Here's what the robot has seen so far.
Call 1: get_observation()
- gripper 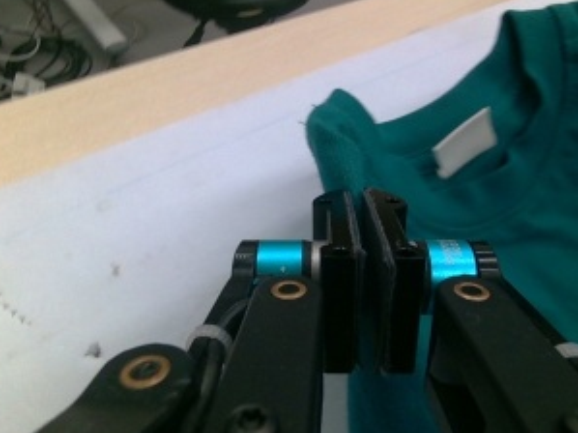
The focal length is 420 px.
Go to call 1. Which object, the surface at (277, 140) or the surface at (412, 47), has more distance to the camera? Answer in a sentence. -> Comparing the surface at (412, 47) and the surface at (277, 140), the more distant object is the surface at (412, 47).
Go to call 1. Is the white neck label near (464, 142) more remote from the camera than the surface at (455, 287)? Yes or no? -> Yes.
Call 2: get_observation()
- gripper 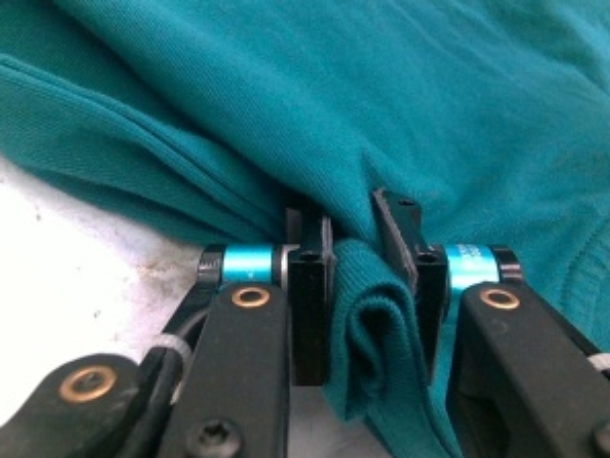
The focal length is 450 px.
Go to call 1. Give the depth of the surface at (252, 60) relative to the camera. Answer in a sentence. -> The picture puts the surface at (252, 60) at a depth of 26.8 centimeters.
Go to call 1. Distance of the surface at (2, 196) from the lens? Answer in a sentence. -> From the lens, the surface at (2, 196) is about 19.5 centimeters away.
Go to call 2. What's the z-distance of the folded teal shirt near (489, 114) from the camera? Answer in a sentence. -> The folded teal shirt near (489, 114) sits 16.0 centimeters from the camera.
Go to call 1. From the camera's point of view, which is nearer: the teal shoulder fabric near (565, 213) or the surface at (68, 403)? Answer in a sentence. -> In the depth comparison of the teal shoulder fabric near (565, 213) and the surface at (68, 403), the closer one is the surface at (68, 403).
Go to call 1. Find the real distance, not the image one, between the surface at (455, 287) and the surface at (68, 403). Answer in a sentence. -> The real-world distance between the surface at (455, 287) and the surface at (68, 403) is approximately 13.9 centimeters.
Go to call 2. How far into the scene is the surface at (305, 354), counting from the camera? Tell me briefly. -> The surface at (305, 354) sits 8.4 centimeters from the camera.
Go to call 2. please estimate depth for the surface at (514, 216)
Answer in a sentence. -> From the lens, the surface at (514, 216) is about 13.3 centimeters away.
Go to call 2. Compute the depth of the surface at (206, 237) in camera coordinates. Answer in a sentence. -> The z-distance from the camera to the surface at (206, 237) is 9.6 centimeters.
